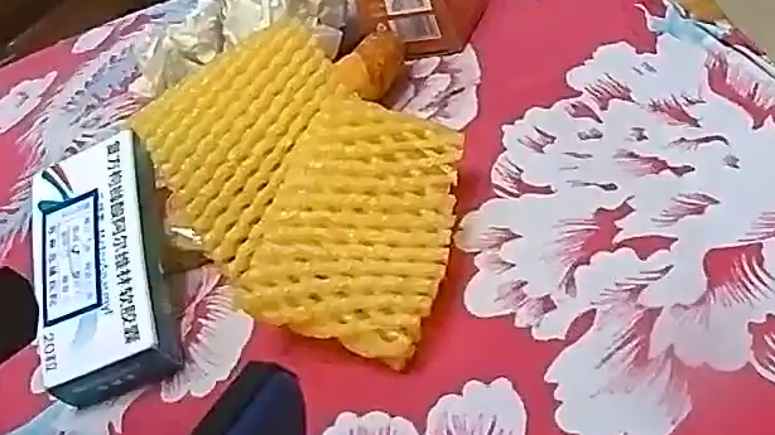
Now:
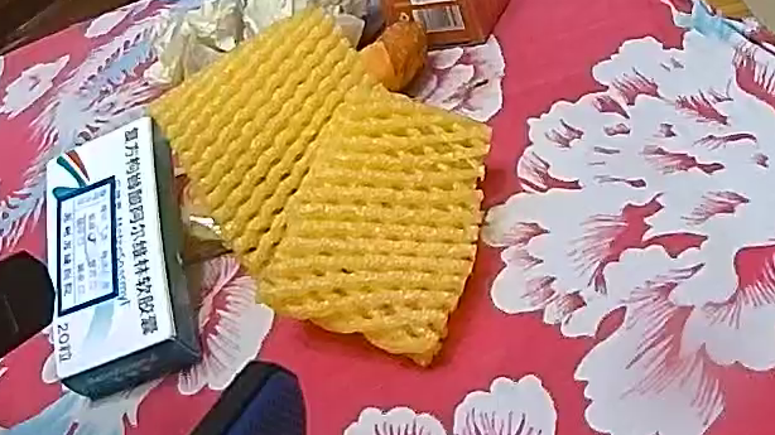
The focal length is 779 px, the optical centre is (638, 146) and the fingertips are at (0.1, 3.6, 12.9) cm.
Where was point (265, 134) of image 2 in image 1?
[242, 144]
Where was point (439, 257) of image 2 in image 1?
[412, 261]
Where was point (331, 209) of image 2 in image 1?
[306, 216]
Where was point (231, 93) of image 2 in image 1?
[209, 105]
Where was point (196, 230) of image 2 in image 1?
[177, 240]
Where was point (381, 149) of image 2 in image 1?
[355, 156]
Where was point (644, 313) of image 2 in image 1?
[614, 314]
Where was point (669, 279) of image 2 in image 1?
[639, 280]
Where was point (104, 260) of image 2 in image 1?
[87, 271]
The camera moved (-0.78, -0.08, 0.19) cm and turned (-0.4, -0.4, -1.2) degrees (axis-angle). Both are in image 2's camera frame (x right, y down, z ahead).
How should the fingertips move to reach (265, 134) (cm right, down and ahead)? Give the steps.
Same point in image 1: (242, 144)
Lens distortion: too large to triangulate
Estimated depth ≈ 23.8 cm
Right of the camera ≈ -12.4 cm
Down from the camera ≈ -0.4 cm
Offset = (right, down, depth) − fingertips = (-12.4, -0.4, 23.8) − (0.1, 3.6, 12.9) = (-12.5, -4.0, 10.9) cm
Between the fingers? no
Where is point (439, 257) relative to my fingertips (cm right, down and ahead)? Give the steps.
Same point in image 1: (412, 261)
Lens distortion: too large to triangulate
Estimated depth ≈ 21.6 cm
Right of the camera ≈ -5.7 cm
Down from the camera ≈ 3.2 cm
Offset = (right, down, depth) − fingertips = (-5.7, 3.2, 21.6) − (0.1, 3.6, 12.9) = (-5.8, -0.4, 8.7) cm
Between the fingers? no
